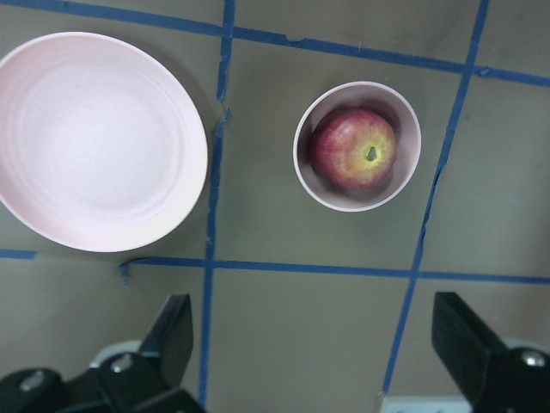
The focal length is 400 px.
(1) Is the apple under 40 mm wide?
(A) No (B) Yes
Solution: (A) No
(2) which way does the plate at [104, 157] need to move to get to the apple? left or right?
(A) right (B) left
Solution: (A) right
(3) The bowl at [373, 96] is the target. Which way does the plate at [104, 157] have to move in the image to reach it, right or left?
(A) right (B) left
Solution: (A) right
